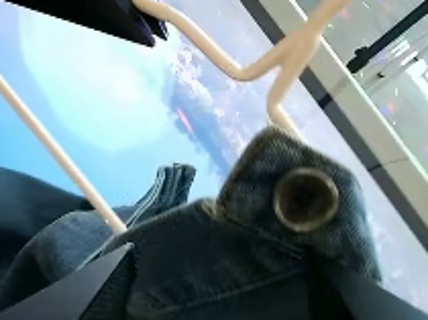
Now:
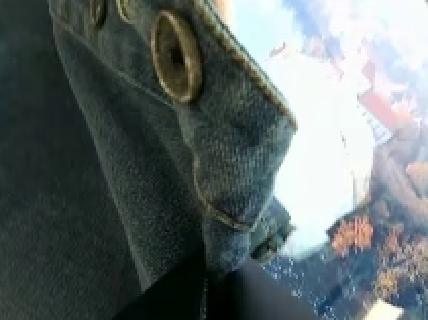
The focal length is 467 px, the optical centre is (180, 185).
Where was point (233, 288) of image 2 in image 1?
on the gripper
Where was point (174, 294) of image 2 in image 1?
on the gripper
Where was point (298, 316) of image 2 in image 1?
on the gripper
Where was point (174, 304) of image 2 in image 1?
on the gripper
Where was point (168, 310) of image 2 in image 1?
on the gripper
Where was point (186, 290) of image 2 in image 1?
on the gripper
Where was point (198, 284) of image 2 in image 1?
on the gripper
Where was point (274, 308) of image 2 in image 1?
on the gripper
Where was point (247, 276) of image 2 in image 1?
on the gripper
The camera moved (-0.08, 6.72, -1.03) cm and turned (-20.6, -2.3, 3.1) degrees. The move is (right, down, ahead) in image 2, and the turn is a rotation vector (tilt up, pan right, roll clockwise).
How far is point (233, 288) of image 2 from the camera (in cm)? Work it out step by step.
In image 1: it moves with the camera, so can't triangulate
Depth by eye ≈ 13.7 cm
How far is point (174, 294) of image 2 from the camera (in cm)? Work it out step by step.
In image 1: it moves with the camera, so can't triangulate
Depth by eye ≈ 12.1 cm
